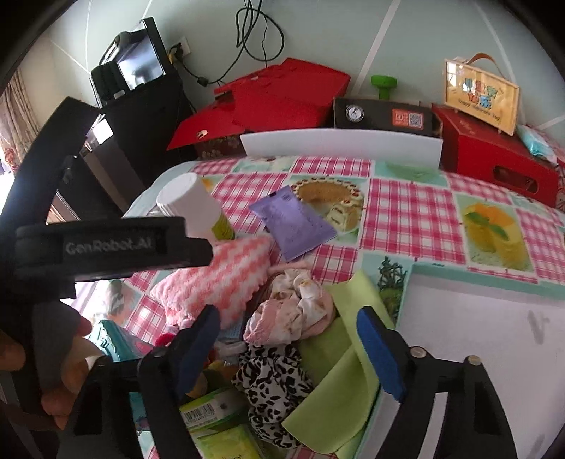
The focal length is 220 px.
The leopard-print scrunchie near (x=272, y=381) lies at roughly 11.7 centimeters from the camera.
The camera sees pixel (x=461, y=171) at a depth of 29.4 centimeters.
In this photo, of the crumpled floral fabric near (x=293, y=311) and the lime-green cloth near (x=339, y=371), the one closer to the camera is the lime-green cloth.
Comparing how far pixel (x=449, y=188) and pixel (x=296, y=380) are from the camera, the nearer is pixel (x=296, y=380).
The segment joining the crumpled floral fabric near (x=293, y=311) and the lime-green cloth near (x=339, y=371) has a length of 5.2 centimeters.
The distance from the camera to pixel (x=240, y=329) is 16.5 centimeters.
Comparing how far pixel (x=368, y=164) and pixel (x=245, y=92) are from the camera, the farther is pixel (x=245, y=92).
